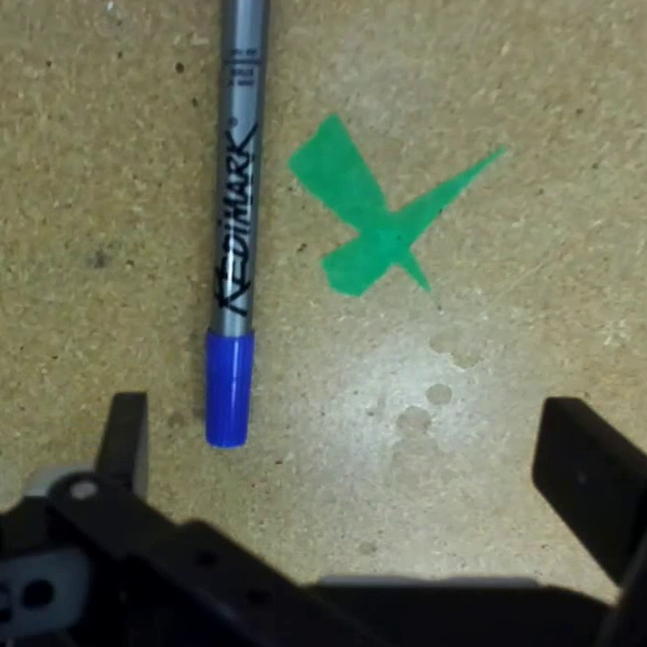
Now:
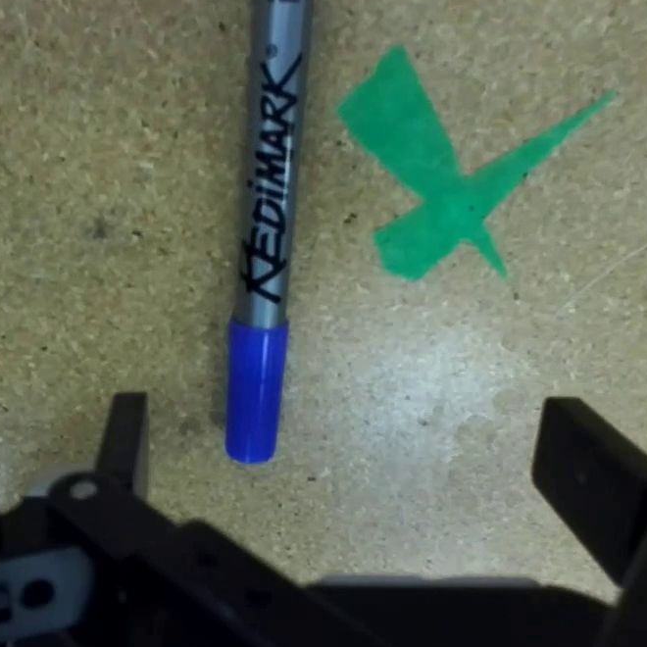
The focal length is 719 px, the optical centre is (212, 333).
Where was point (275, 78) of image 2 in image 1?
[237, 142]
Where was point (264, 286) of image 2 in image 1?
[233, 303]
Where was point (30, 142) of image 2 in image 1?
[44, 193]
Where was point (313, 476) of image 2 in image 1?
[279, 460]
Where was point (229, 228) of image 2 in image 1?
[205, 258]
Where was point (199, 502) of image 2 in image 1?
[185, 484]
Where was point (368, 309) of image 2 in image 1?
[319, 320]
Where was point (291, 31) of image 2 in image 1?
[248, 107]
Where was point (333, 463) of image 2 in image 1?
[296, 448]
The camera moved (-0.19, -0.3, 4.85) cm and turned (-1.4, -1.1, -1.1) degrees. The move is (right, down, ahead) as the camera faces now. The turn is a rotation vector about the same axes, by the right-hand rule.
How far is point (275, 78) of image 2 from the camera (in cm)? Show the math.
Same point in image 1: (237, 142)
Lens distortion: small
Corrected for the turn = (237, 142) rotated by (1.4, 1.1, 1.1) degrees = (255, 124)
Disparity in y = 124 - 78 = 46 px
Pixels from centre = 124 - 333 = -209 px
Depth = (focal length * move down - pixels from centre * move ahead) / disparity = (719 * (-0.3) - (-209) * 4.85) / 46 = (-215.7 - (-1013.65)) / 46 = 797.95 / 46 = 17.3 cm
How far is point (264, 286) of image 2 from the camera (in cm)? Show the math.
Same point in image 1: (233, 303)
Lens distortion: small
Corrected for the turn = (233, 303) rotated by (1.4, 1.1, 1.1) degrees = (248, 286)
Disparity in x = 248 - 264 = -16 px
Pixels from centre = 248 - 212 = 36 px
Depth = (focal length * move right - pixels from centre * move ahead) / disparity = (719 * (-0.19) - 36 * 4.85) / (-16) = (-136.61 - 174.6) / (-16) = -311.21 / (-16) = 19.5 cm
